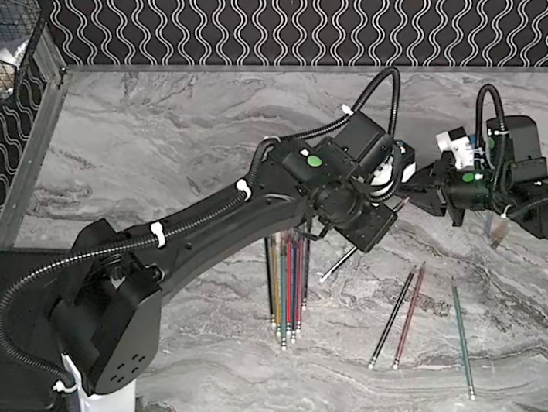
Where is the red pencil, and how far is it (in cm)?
(423, 270), 94.9 cm
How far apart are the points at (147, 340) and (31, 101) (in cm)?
86.0
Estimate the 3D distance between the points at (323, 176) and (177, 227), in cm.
16.3
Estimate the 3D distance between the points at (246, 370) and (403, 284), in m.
0.28
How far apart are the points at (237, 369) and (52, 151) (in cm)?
54.8
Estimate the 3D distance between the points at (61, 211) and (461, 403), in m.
0.72
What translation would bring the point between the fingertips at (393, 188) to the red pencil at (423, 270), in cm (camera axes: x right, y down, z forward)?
6.1, 14.1, 6.2
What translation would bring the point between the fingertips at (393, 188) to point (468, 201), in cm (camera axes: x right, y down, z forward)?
9.0, 0.9, -8.7
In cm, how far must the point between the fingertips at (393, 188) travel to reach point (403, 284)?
16.6
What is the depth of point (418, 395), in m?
0.83
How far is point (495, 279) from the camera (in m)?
0.94
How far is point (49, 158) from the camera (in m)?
1.09
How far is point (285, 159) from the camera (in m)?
0.60
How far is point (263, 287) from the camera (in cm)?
92.7
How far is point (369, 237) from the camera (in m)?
0.73
